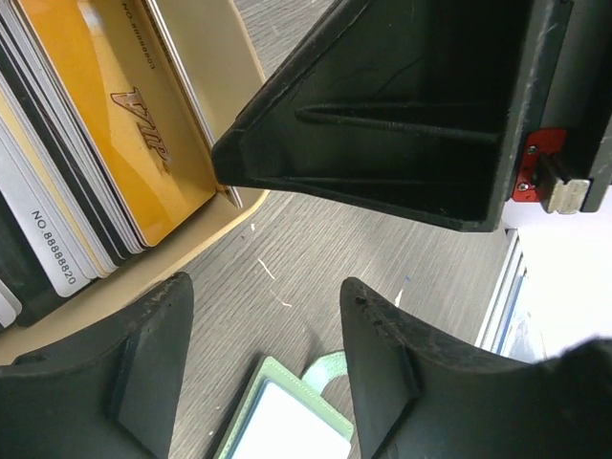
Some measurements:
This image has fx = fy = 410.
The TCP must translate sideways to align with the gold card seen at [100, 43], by 5.4 cm left.
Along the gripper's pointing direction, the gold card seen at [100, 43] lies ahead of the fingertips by 5.2 cm.
